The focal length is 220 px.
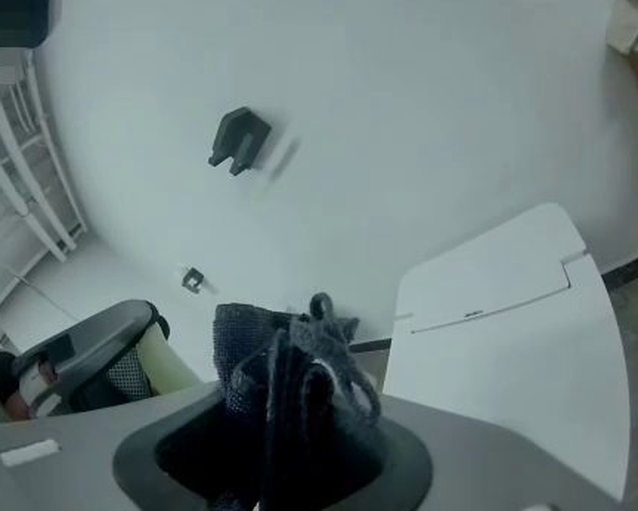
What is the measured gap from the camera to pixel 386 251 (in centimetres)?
71.0

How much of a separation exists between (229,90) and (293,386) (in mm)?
686

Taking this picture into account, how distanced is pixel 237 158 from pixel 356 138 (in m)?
0.316

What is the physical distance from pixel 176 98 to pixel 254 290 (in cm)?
98.6

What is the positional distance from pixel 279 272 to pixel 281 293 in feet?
0.567

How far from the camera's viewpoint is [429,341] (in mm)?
399

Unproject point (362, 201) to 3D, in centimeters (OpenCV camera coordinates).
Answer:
(12.3, -14.9, 62.1)

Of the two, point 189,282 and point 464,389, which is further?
point 189,282

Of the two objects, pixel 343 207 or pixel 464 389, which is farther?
pixel 343 207

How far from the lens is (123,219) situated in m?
1.252

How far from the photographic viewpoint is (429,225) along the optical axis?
595mm

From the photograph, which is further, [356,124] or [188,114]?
[188,114]

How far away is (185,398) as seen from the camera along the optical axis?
0.212 ft

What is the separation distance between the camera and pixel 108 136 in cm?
71.9

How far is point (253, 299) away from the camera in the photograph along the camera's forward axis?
1.303 metres

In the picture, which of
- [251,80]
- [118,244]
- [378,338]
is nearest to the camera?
[251,80]

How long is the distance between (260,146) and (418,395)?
69.5 centimetres

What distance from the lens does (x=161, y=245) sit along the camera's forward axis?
128.7 cm

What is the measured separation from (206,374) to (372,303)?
81.50 inches

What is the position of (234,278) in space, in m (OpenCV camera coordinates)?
(-0.487, 0.132, 1.214)

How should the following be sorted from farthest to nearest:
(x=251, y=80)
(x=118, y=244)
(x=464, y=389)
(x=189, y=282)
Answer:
(x=118, y=244) → (x=189, y=282) → (x=251, y=80) → (x=464, y=389)

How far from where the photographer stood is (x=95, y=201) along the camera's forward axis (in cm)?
124.5

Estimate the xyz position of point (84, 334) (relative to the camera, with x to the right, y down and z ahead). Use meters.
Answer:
(-0.140, 0.048, 0.084)
